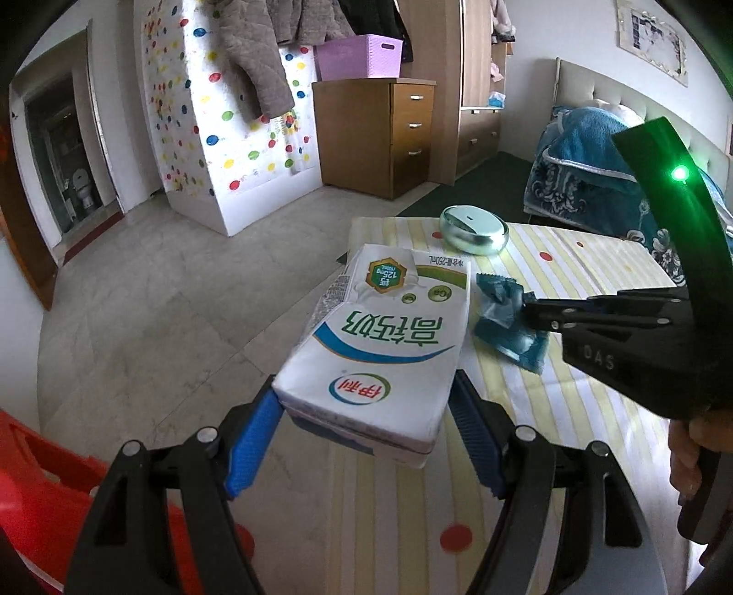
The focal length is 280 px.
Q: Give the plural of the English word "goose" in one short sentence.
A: The plural of "goose" is "geese".
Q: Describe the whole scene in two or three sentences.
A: A gripper with black arms and blue pads holds a printed carton above a striped cloth, with a second black gripper on the right holding a teal packet. Behind them is a bedroom with a bed, wooden furniture, hanging clothes and a wall covered in colourful dots. An open doorway on the left leads to another room with a toilet.
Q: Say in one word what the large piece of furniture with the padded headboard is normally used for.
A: Sleeping
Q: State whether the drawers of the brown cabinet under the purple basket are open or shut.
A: They are shut.
Q: Estimate depth: the milk carton at (380, 353). Report lengths in m.
A: Close to 0.109 metres.
Q: From the camera, how far is the surface at (412, 478) (m)?
A: That's 0.117 metres.
Q: What distance is the surface at (299, 123) from the camera at (m)?
A: It's roughly 1.093 metres from the lens.
Q: Is the surface at (231, 197) or is the surface at (524, 175) the farther one from the camera?
A: The surface at (524, 175) is more distant.
